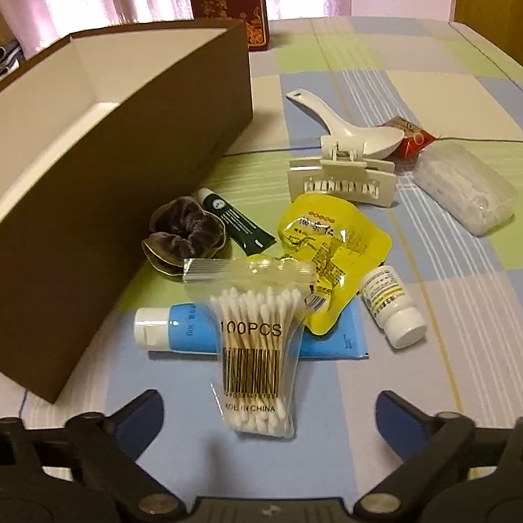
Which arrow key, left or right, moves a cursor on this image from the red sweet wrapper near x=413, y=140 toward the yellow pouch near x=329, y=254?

left

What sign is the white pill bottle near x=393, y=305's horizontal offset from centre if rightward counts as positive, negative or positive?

positive

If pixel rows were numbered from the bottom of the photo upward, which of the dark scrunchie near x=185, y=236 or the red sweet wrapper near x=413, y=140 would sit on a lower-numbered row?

the dark scrunchie

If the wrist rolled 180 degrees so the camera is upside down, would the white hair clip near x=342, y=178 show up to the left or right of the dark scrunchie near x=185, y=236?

left

